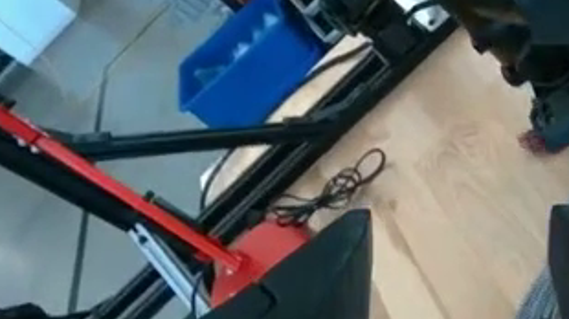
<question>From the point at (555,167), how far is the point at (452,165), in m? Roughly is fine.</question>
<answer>Best guess: 0.11 meters.</answer>
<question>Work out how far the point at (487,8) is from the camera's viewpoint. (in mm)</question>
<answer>Estimated at 349 millimeters.</answer>
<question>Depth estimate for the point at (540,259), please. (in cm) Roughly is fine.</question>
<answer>The depth is 43 centimeters.</answer>
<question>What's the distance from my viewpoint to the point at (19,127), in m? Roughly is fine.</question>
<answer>It's about 0.59 meters away.</answer>
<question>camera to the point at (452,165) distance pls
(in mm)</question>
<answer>Its depth is about 563 millimeters.</answer>
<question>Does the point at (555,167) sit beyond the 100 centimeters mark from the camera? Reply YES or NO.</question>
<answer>NO</answer>
